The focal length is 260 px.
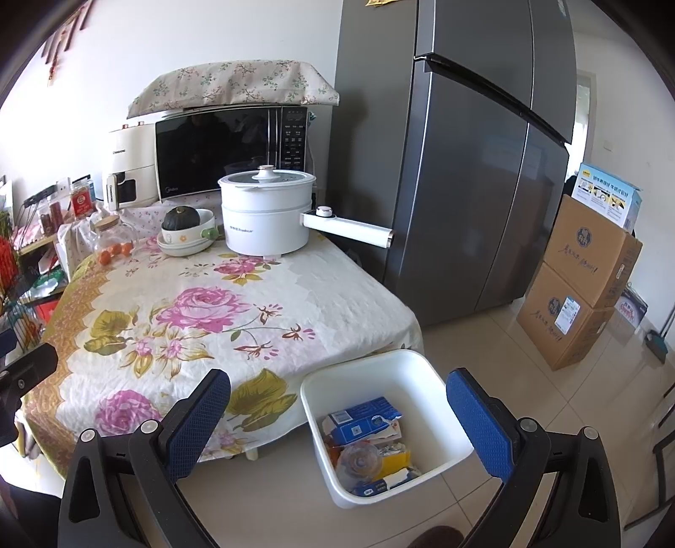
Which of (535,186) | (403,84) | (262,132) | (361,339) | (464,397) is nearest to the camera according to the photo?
(464,397)

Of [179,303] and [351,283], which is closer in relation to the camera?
[179,303]

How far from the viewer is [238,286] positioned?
48.5 cm

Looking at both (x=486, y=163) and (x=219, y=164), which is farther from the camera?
(x=219, y=164)

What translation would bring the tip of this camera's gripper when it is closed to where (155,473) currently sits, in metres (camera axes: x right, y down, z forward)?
(-0.050, 0.011, -0.085)

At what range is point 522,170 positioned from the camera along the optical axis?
23.53 inches

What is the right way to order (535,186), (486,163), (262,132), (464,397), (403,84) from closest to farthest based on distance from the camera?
(464,397), (403,84), (486,163), (262,132), (535,186)

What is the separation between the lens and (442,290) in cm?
75.1

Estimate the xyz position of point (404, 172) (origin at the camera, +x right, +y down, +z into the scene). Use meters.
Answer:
(0.152, -0.290, 0.545)

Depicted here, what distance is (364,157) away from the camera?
0.698 m

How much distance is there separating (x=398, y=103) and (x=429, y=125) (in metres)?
0.129

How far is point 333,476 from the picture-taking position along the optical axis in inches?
10.24

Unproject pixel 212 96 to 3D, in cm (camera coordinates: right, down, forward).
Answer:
(-32.9, -52.1, 46.4)

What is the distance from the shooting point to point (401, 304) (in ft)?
1.559

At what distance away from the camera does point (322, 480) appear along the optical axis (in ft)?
1.495

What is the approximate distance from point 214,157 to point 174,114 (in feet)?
0.614

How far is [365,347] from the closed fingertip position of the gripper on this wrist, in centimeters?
27.1

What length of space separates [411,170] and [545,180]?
0.634 m

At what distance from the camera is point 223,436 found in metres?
0.336

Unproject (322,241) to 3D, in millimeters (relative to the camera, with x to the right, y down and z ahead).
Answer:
(-45, -146, 677)

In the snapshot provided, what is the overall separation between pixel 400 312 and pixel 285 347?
211 millimetres

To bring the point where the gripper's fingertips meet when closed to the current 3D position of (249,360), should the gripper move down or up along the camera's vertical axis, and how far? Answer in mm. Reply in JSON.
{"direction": "down", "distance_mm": 51}

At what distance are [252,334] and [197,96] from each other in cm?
62.8

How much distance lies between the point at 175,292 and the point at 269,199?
270 millimetres

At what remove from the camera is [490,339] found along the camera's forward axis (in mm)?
854

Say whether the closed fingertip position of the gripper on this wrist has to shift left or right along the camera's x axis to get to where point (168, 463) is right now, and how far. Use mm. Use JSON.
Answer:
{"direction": "left", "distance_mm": 54}

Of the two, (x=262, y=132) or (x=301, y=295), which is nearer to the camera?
(x=301, y=295)
